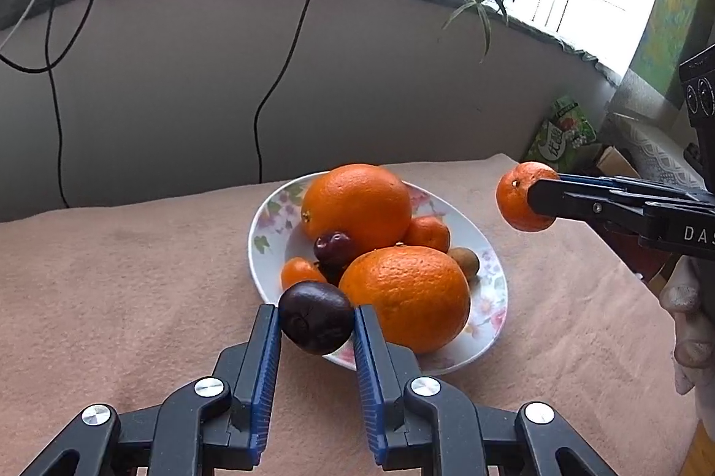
Q: Estimate the small dark plum's real width, not how big it looks in the image.
A) 2.5 cm
B) 1.2 cm
A: A
Q: Pick the farther one: the plate or the small dark plum.
A) the small dark plum
B) the plate
A: B
